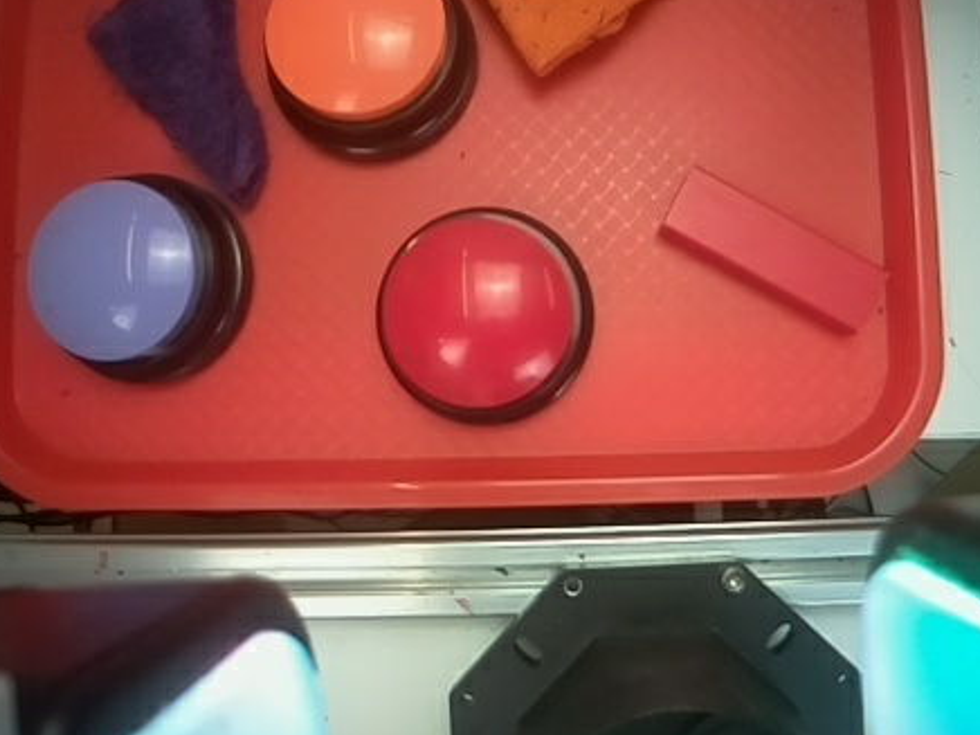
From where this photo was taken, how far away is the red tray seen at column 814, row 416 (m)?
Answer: ~0.315 m
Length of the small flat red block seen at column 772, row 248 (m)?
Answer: ~0.094 m
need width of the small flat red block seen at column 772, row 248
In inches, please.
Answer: ~1.2 in
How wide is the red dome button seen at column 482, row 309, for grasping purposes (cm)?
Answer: ~8.5 cm
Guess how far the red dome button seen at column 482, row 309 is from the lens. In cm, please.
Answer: ~28.8 cm
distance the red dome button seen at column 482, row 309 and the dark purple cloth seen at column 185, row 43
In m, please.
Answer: ~0.177 m
